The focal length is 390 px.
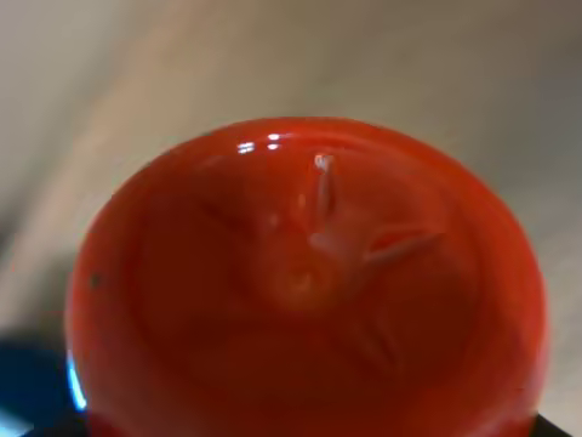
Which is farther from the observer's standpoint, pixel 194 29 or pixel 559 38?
pixel 194 29

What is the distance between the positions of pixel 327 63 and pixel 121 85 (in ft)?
0.405

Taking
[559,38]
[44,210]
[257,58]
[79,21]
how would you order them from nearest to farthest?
[559,38], [257,58], [79,21], [44,210]

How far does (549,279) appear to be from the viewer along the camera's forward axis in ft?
0.563

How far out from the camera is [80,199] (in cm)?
24.9

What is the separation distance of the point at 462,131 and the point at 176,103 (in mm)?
152

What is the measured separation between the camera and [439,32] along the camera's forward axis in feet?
0.584

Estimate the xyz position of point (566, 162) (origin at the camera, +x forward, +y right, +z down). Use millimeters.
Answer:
(166, 120, -24)

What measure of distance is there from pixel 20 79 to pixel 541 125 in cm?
29.9

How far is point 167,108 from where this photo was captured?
22.5 centimetres

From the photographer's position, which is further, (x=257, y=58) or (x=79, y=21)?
(x=79, y=21)

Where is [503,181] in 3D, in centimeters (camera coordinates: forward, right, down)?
(17.4, 9.6, -1.7)

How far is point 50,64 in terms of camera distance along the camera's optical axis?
9.66 inches

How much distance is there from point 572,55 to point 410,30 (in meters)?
0.069

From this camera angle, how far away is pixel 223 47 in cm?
21.1

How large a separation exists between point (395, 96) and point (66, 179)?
0.206 m

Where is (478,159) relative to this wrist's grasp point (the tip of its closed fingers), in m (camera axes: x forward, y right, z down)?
(0.082, 0.083, -0.061)

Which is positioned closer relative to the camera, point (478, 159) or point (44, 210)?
point (478, 159)

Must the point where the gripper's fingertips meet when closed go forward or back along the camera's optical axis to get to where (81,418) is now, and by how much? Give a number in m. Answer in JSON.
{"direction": "back", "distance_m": 0.034}

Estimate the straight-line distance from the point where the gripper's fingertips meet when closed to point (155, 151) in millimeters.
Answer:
173

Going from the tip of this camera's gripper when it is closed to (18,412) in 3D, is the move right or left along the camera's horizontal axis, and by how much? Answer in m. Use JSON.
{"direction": "left", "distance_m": 0.133}

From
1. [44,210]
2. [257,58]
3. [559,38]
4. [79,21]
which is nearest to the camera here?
[559,38]

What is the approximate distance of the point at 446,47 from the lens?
0.583ft

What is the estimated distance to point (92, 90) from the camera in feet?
0.772

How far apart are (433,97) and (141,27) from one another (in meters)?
0.165

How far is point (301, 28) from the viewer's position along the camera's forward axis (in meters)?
0.198

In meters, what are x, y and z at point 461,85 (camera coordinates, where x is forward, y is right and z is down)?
(0.177, 0.078, -0.061)
